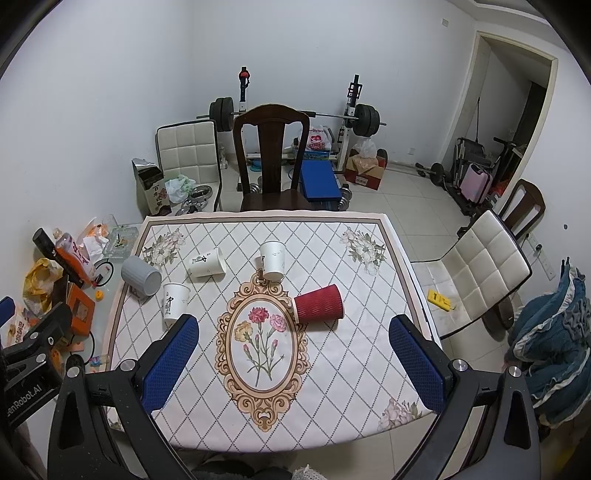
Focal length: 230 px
Input: After turning the printed photo 180 degrees, which side of the red ribbed cup located at [318, 305] is the grey ribbed mug located at [142, 277] on, left or right?
Output: Right.
Input: If the two objects switched spots, which would shift right in the camera's view, the red ribbed cup located at [318, 305] or the grey ribbed mug located at [142, 277]?
Output: The grey ribbed mug.
